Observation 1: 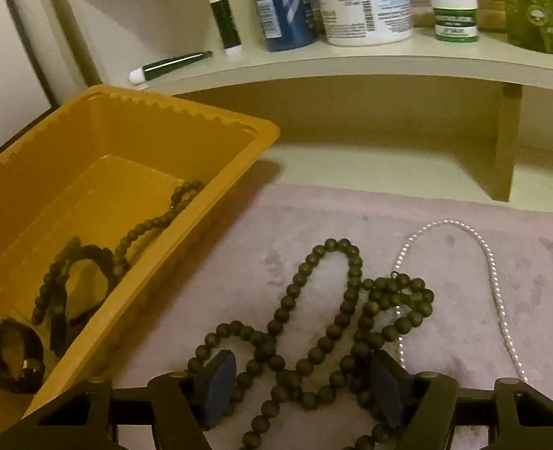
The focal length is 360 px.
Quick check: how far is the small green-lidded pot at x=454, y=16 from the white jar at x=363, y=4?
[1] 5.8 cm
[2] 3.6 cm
1
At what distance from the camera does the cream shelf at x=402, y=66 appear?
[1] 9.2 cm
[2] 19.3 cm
2
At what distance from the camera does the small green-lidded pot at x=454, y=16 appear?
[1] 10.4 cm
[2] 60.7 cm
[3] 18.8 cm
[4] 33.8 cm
3
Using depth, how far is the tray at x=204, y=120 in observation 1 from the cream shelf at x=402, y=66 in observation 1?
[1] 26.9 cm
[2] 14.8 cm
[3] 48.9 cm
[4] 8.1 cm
2
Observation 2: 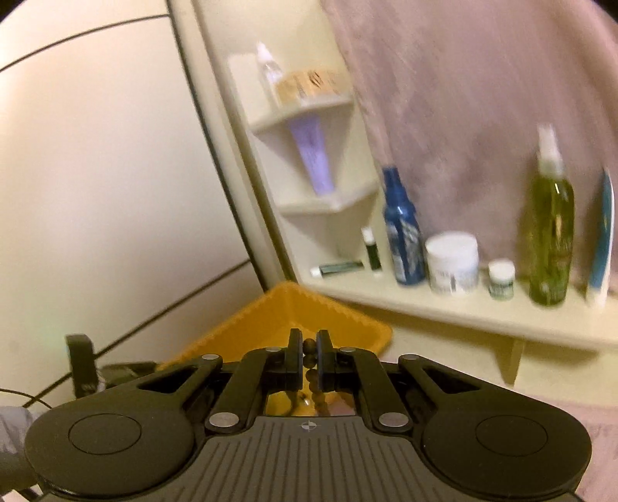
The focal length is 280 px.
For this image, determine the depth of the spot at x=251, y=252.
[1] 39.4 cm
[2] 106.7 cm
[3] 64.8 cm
3
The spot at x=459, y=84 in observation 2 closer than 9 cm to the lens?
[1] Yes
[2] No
2
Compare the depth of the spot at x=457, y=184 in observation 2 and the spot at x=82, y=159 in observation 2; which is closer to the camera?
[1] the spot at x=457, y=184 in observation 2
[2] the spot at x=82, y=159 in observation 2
1
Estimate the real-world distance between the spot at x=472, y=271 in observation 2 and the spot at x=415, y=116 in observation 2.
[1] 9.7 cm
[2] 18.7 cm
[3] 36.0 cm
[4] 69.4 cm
2
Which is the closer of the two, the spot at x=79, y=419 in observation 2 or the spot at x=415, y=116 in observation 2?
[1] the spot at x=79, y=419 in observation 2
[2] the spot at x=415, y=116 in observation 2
1
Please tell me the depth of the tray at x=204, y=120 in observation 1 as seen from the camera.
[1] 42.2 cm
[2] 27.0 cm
2
